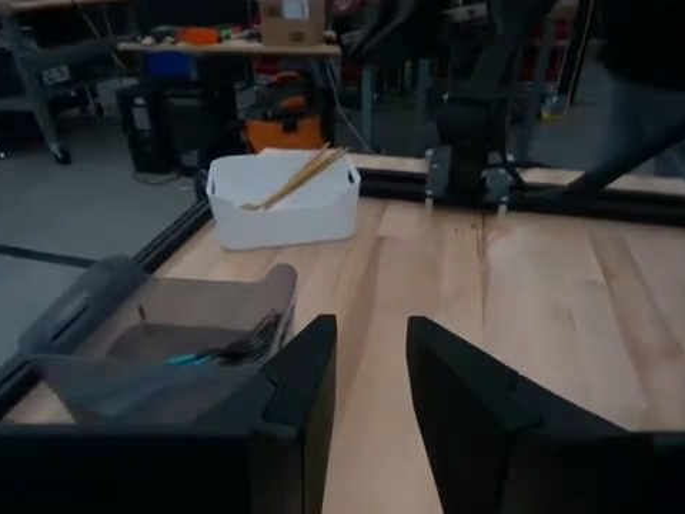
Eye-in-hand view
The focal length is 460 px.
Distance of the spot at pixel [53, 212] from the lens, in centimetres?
253.8cm
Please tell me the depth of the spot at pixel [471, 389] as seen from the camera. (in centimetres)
7.0cm
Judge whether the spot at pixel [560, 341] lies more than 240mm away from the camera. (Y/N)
Y
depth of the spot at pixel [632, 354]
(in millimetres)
434mm
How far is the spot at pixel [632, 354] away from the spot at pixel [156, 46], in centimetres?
302.9cm
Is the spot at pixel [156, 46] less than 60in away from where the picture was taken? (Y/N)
N
